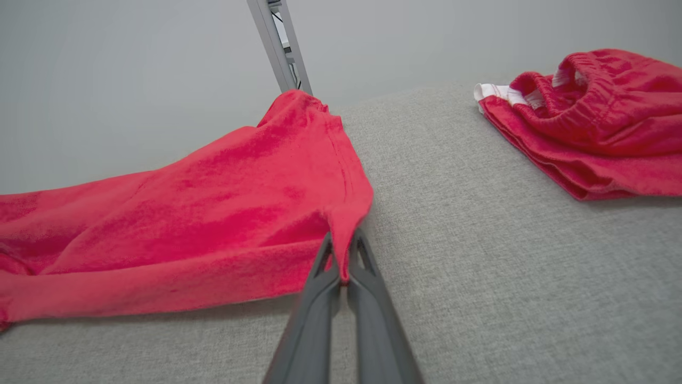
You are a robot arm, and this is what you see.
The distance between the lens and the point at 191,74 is 0.56 metres.
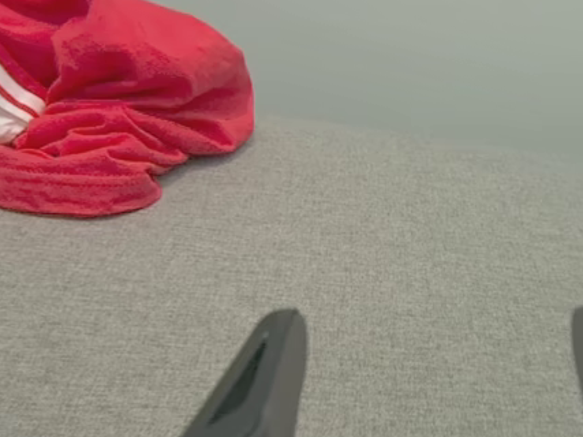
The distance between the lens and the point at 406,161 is 0.40 metres.
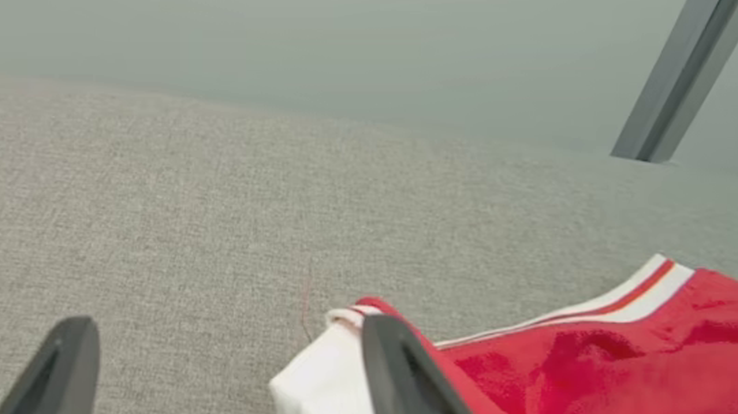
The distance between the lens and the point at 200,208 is 0.28 metres.
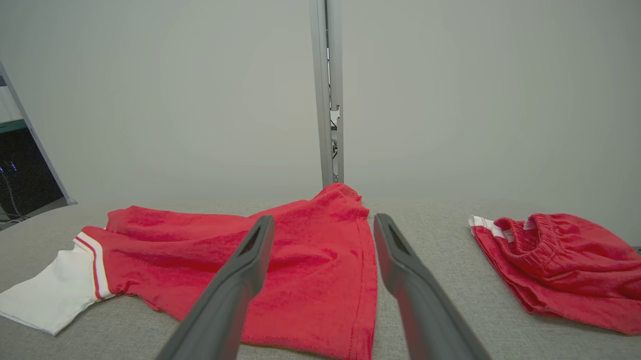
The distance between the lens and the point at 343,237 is 0.32 metres.
